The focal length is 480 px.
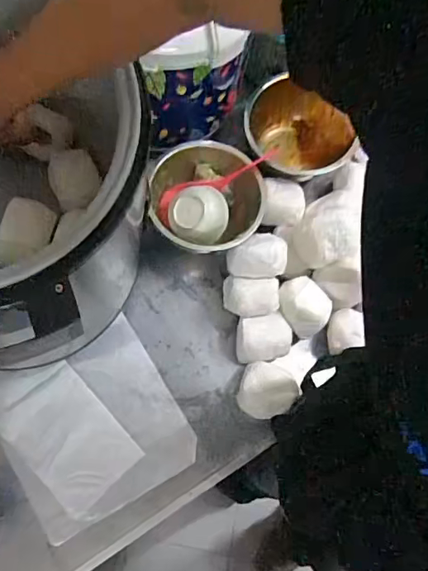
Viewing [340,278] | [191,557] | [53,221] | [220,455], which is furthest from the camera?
[191,557]

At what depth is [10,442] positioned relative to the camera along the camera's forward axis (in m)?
0.624

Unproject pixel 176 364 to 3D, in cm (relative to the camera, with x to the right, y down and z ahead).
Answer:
(-5.8, 12.1, 71.2)

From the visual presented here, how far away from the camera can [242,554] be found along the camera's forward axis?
133.9 centimetres

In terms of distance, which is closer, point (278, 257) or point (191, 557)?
point (278, 257)

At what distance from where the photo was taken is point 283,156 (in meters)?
0.860

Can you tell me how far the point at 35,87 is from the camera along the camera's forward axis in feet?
1.887

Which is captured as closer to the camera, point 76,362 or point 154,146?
point 76,362

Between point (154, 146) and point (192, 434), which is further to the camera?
point (154, 146)

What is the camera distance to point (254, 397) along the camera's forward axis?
26.60 inches

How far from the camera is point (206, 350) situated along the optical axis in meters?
0.727

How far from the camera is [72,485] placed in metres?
0.620

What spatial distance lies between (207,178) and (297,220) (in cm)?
14.9

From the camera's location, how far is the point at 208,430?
67.6 cm

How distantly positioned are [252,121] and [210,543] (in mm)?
1132

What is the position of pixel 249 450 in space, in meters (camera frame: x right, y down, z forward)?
(0.049, 0.237, 0.667)

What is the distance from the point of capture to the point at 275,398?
679 mm

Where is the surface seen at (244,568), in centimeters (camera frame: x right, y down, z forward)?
(9.3, 83.8, 132.8)

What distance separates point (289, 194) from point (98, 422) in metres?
0.446

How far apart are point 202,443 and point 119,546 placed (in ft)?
0.610

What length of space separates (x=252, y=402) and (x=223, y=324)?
0.134 m

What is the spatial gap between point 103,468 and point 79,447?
47 millimetres

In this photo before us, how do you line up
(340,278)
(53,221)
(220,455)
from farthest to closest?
(340,278)
(220,455)
(53,221)
